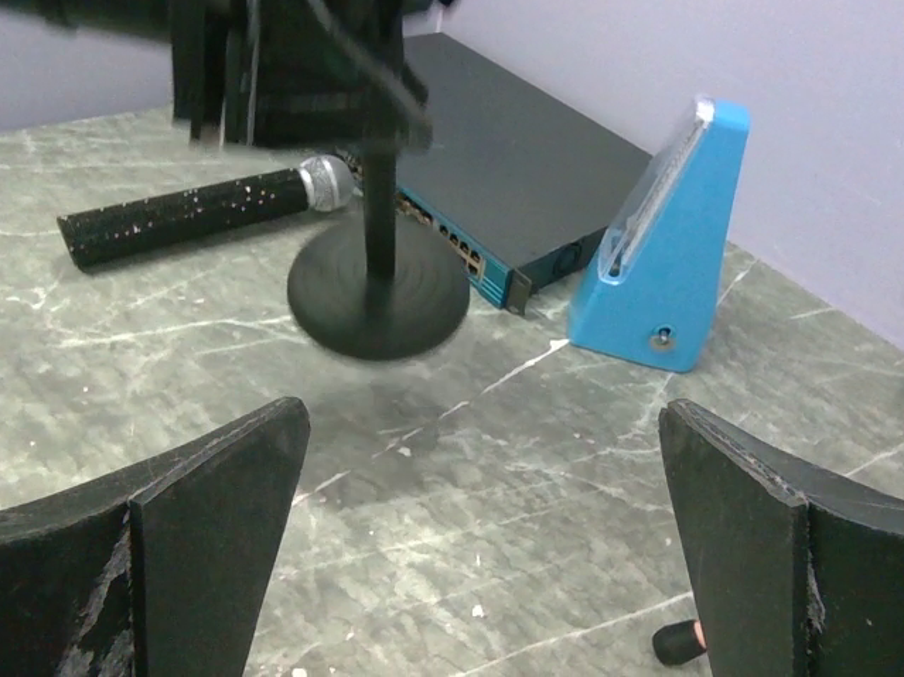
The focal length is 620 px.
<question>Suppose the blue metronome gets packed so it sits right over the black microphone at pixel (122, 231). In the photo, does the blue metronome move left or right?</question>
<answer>left</answer>
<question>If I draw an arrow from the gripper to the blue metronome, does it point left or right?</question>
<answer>right</answer>
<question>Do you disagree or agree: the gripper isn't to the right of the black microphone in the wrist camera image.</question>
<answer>disagree</answer>
